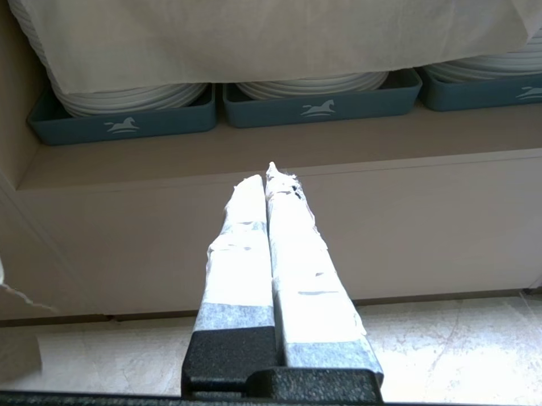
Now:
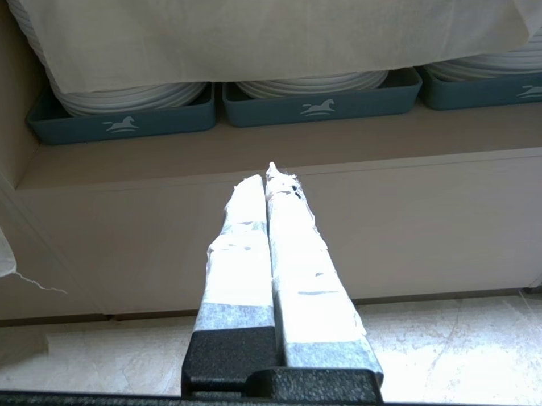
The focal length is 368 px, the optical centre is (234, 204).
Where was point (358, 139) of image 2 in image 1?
[358, 140]
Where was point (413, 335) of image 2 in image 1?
[413, 336]
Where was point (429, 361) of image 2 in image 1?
[429, 362]
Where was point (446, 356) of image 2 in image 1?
[446, 357]
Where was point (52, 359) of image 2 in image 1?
[51, 359]
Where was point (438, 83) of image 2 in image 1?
[438, 84]
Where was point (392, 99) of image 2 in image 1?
[392, 100]
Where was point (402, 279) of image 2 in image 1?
[402, 279]
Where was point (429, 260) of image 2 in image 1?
[429, 261]
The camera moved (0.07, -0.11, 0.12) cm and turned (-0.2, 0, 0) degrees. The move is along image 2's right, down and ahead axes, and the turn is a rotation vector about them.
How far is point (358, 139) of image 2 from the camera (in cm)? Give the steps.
Match in image 1: (358, 140)
Lens distortion: small
Without the rotation = (358, 140) rotated by (0.2, 0, 0) degrees = (358, 139)
Parallax in x = 358 − 358 = 0 px, too small to triangulate
Depth ≈ 45.6 cm
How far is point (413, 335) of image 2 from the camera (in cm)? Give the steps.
Match in image 1: (413, 336)
Lens distortion: small
Without the rotation = (413, 336) rotated by (0.2, 0, 0) degrees = (413, 335)
Parallax in x = 413 − 413 = 0 px, too small to triangulate
Depth ≈ 70.7 cm
